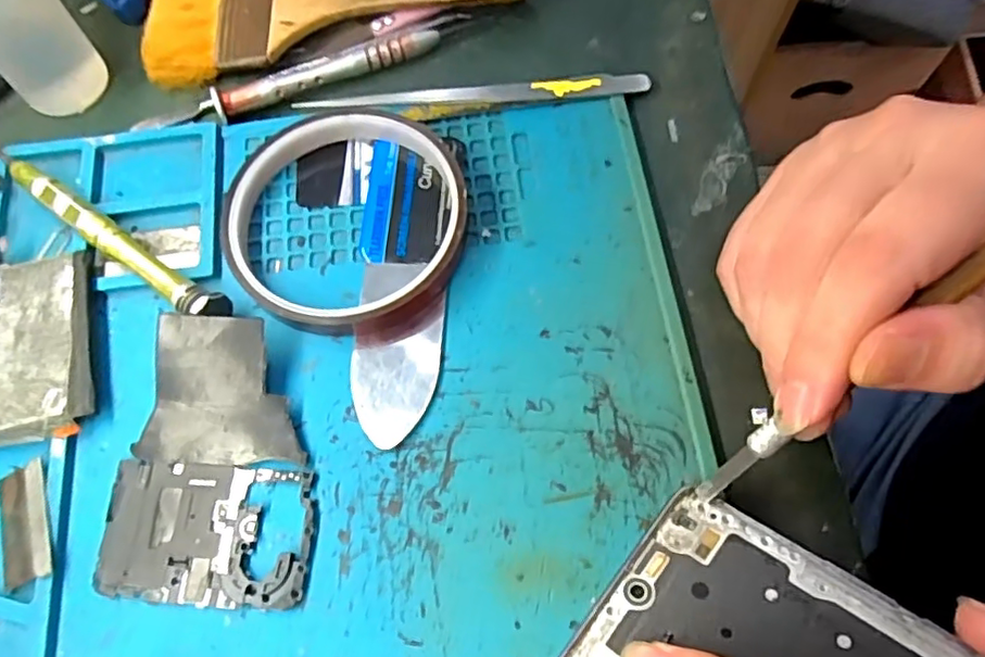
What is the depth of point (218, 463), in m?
0.195
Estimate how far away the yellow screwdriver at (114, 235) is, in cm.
22.9
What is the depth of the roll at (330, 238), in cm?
22.9
